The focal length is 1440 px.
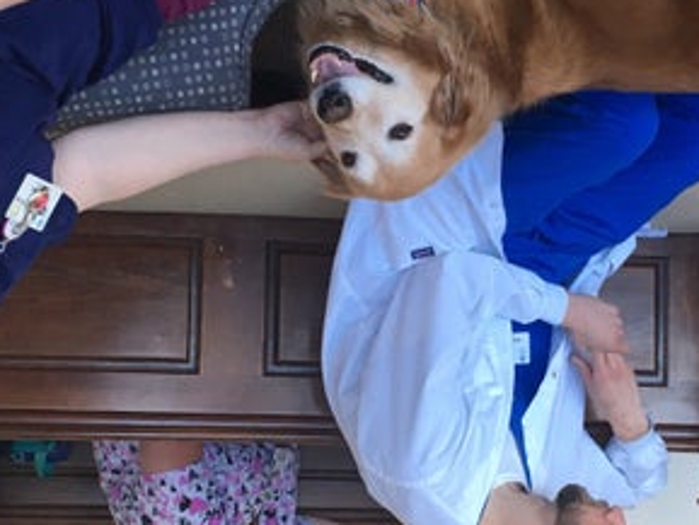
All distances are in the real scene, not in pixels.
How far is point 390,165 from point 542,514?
0.60 meters

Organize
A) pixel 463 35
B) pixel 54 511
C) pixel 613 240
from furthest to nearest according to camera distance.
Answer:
1. pixel 54 511
2. pixel 613 240
3. pixel 463 35

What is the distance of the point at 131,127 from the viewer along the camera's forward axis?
1624 millimetres

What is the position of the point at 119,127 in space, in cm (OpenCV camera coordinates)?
(-25, -15, 162)

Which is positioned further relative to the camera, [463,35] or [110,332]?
[110,332]

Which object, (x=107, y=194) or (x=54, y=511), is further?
(x=54, y=511)

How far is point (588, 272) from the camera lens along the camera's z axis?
2.18 meters

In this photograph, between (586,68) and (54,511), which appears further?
(54,511)

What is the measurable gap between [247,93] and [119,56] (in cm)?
33

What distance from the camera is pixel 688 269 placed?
8.04 ft

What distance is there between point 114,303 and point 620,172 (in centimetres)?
88

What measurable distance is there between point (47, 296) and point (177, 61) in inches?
33.0

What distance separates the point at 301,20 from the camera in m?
1.62

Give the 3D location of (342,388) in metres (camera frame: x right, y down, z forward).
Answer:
(-0.01, 0.19, 2.16)

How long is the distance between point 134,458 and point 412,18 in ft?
3.95

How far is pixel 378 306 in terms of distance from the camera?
2130mm

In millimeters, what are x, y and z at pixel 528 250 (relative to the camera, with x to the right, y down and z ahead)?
(263, -17, 2104)

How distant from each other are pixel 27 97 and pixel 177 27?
344 mm

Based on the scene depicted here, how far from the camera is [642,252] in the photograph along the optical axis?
8.02 ft

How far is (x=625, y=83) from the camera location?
5.53 ft

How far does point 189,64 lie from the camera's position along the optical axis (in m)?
1.69

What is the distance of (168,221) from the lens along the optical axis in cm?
242

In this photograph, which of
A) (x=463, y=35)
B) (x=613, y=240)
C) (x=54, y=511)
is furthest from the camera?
(x=54, y=511)
